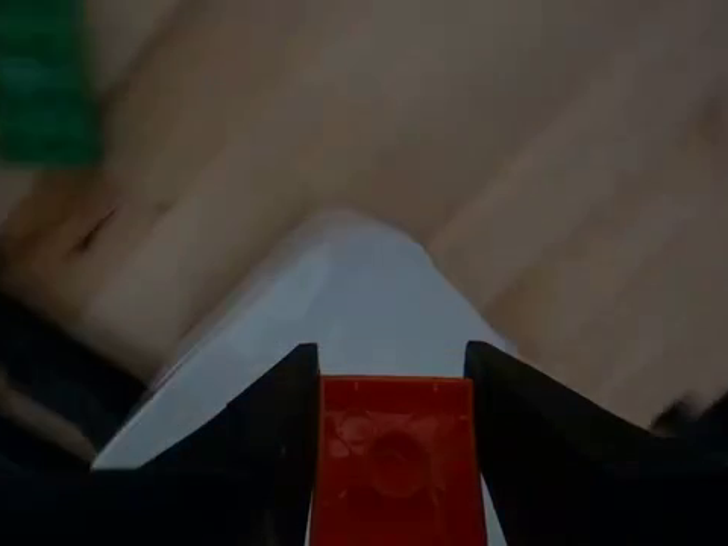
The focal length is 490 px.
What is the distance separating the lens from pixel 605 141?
228mm

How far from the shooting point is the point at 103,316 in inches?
8.61

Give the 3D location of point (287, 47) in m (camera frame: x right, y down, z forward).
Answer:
(-0.031, -0.089, 0.194)

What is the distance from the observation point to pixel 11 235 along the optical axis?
20.1 cm

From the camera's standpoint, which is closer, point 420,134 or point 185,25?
point 185,25

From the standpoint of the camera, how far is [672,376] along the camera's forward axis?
282 mm

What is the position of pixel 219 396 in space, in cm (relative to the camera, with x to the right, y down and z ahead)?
(-7.0, 6.0, 23.5)

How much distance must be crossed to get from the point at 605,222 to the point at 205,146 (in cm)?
19.0

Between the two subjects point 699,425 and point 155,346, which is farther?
point 699,425

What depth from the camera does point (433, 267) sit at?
0.772 feet

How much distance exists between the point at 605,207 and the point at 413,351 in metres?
0.117

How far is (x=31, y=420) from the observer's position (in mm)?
217

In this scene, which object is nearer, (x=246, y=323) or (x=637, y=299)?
(x=246, y=323)

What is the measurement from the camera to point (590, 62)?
0.215 m

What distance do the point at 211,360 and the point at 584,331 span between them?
192mm

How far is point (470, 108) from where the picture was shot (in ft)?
0.700

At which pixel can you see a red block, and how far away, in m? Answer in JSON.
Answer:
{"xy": [396, 454], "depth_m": 0.091}

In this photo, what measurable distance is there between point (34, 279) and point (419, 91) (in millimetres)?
185
